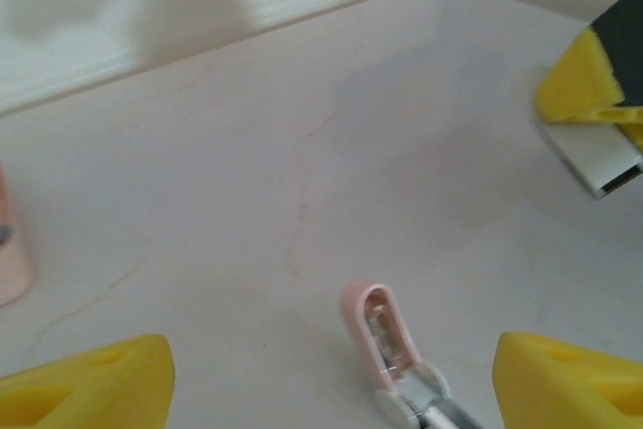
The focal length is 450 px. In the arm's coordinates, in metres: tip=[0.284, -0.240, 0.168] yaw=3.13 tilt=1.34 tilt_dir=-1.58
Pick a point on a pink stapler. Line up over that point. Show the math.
Pink stapler: pixel (412, 390)
Going straight down, the gripper lands: below the picture
Gap right in the picture ≈ 0.037 m
Gap up in the picture ≈ 0.057 m
Picture right, in the arm's axes = (cos(yaw), sin(yaw)) = (cos(3.13), sin(3.13)) = (-1.000, 0.012)
Picture up, in the arm's axes = (-sin(yaw), cos(yaw)) = (-0.012, -1.000)
Move = gap right * picture right + gap up * picture up = 0.037 * (-1.000, 0.012) + 0.057 * (-0.012, -1.000) = (-0.038, -0.057) m
Goal = tip + move = (0.284, -0.240) + (-0.038, -0.057) = (0.246, -0.297) m
Length of the move = sqrt((-0.038)^2 + (-0.057)^2) = 0.069 m
Already lined up (within 0.02 m)? 0.069 >= 0.02, so no
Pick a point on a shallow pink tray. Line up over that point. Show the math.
Shallow pink tray: pixel (1, 275)
Going straight down, the gripper lands: below the picture
Gap right in the picture ≈ -0.203 m
Gap up in the picture ≈ 0.128 m
Picture right, in the arm's axes = (cos(yaw), sin(yaw)) = (cos(3.13), sin(3.13)) = (-1.000, 0.012)
Picture up, in the arm's axes = (-sin(yaw), cos(yaw)) = (-0.012, -1.000)
Move = gap right * picture right + gap up * picture up = -0.203 * (-1.000, 0.012) + 0.128 * (-0.012, -1.000) = (0.201, -0.130) m
Goal = tip + move = (0.284, -0.240) + (0.201, -0.130) = (0.485, -0.370) m
Length of the move = sqrt(0.201^2 + (-0.130)^2) = 0.239 m
Already lined up (within 0.02 m)? 0.239 >= 0.02, so no
